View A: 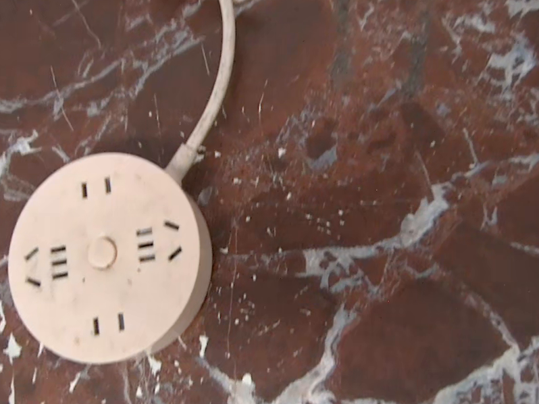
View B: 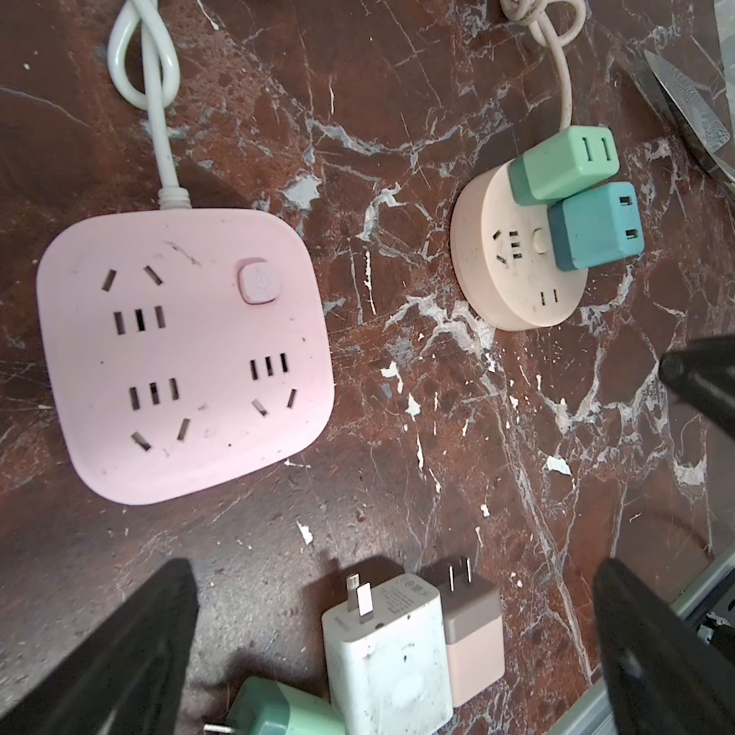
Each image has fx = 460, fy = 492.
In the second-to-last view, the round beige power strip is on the left.
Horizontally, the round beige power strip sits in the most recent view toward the right.
